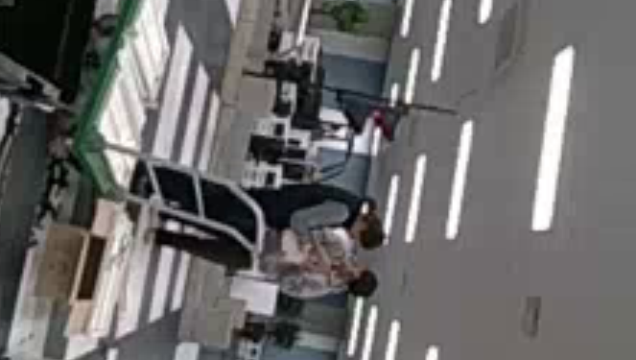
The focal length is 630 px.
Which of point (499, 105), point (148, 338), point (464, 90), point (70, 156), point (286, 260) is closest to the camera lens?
point (70, 156)

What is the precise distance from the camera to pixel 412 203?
371.89 inches

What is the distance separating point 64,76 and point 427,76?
9.68 m

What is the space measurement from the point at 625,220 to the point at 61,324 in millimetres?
2937

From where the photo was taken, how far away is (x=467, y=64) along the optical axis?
767.2 centimetres

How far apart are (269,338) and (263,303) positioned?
251.0cm

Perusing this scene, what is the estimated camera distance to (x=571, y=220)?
13.431 ft

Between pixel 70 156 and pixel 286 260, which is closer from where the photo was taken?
pixel 70 156

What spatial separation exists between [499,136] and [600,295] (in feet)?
8.62

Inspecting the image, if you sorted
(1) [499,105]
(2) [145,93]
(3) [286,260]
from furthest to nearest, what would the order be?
1. (1) [499,105]
2. (3) [286,260]
3. (2) [145,93]

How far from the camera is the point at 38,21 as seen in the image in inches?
18.14

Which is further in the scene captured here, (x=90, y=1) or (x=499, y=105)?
(x=499, y=105)

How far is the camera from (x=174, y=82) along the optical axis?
453.8cm

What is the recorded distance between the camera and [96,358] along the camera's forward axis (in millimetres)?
3812

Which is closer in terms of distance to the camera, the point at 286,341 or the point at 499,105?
the point at 499,105

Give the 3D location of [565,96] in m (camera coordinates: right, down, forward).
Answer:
(1.664, -0.570, 4.476)

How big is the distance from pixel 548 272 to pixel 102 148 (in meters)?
3.08

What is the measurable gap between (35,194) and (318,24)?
34.495 feet

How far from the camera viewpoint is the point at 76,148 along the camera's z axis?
2378 millimetres

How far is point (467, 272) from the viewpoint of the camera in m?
6.06

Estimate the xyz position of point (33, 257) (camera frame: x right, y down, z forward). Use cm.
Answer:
(-121.0, 33.1, 252.5)

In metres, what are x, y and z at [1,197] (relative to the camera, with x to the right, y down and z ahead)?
(-1.160, 0.063, 2.165)

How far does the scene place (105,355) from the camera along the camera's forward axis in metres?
4.00
